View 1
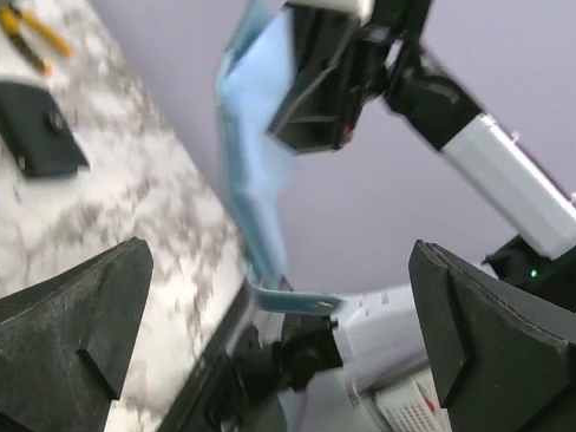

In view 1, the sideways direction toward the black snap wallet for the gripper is left.
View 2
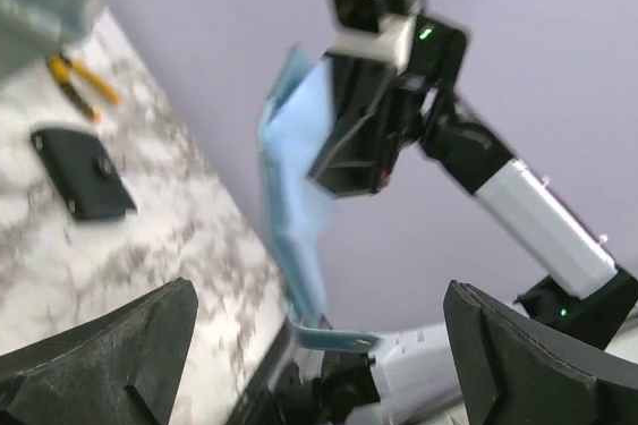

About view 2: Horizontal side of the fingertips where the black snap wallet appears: left
